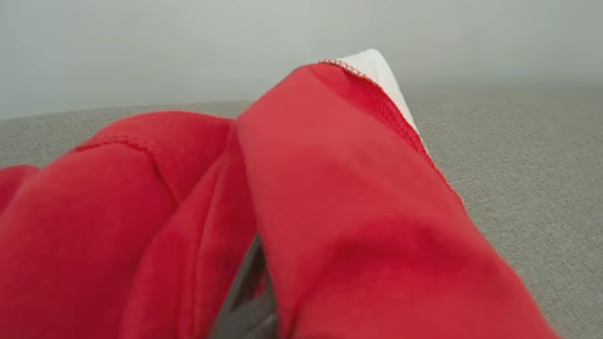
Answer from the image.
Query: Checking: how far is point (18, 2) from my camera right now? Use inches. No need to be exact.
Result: 14 in.
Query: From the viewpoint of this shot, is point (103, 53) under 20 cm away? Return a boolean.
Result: False
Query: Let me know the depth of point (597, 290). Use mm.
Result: 214 mm.
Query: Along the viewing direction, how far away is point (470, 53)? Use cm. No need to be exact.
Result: 56 cm.
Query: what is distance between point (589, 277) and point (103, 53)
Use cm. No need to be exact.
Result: 40 cm.
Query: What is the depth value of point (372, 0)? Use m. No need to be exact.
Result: 0.47 m.
